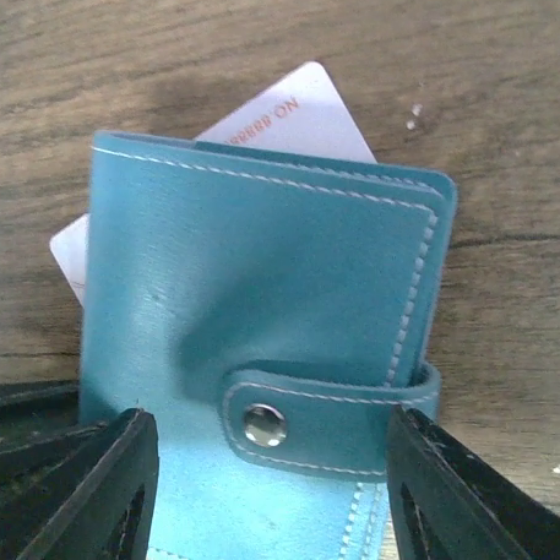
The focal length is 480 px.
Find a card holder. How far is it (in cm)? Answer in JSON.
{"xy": [261, 283], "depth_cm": 9.7}
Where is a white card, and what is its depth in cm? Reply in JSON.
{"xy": [299, 115], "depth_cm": 10.9}
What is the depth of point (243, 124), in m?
0.11
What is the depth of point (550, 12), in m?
0.09
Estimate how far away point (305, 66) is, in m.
0.11
